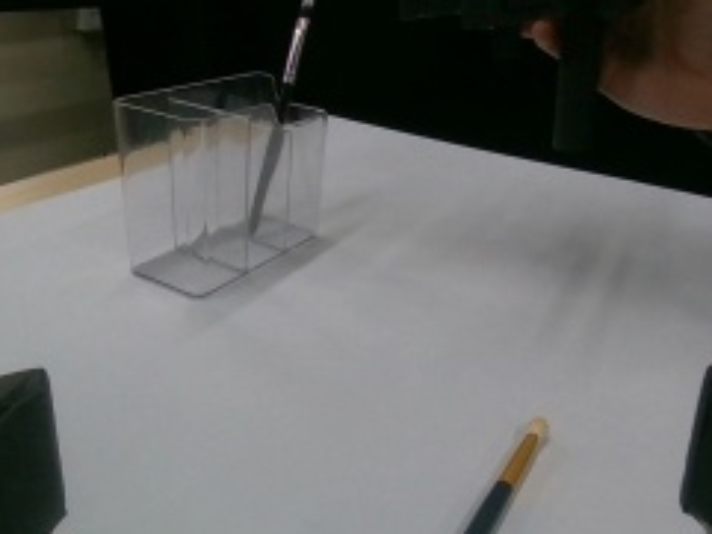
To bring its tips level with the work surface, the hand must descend 12 cm.
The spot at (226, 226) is 4 cm above the work surface.
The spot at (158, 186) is 6 cm above the work surface.
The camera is 18 cm above the work surface.
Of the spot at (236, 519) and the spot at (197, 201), the spot at (197, 201) is higher.
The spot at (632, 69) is 13 cm above the work surface.
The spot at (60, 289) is 0 cm above the work surface.
